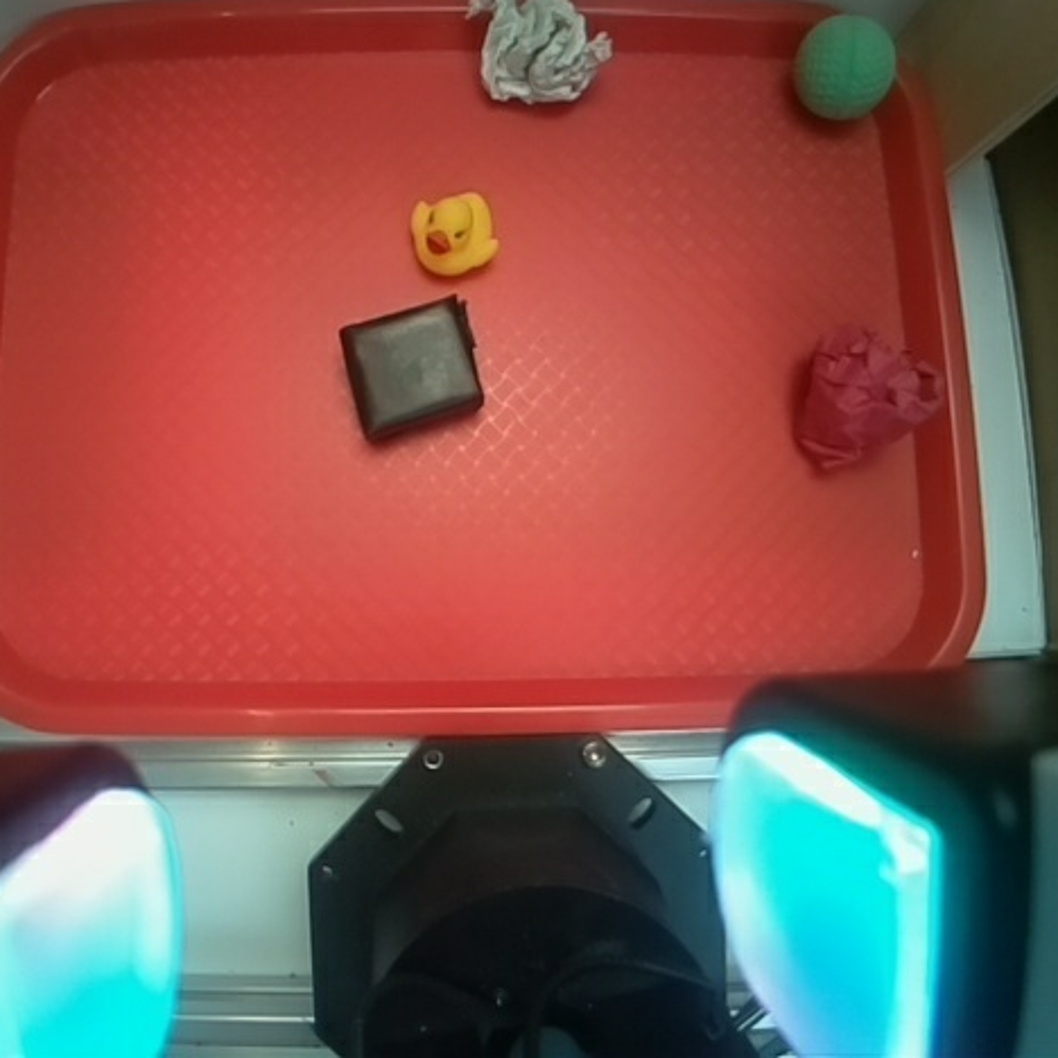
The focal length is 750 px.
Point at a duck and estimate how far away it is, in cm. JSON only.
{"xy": [453, 233], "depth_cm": 28.0}
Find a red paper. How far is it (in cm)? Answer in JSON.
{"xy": [864, 394], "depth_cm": 26.5}
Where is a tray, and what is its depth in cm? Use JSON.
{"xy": [222, 631], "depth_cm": 28.9}
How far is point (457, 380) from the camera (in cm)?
27.7
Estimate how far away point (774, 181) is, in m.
0.310
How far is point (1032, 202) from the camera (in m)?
0.294
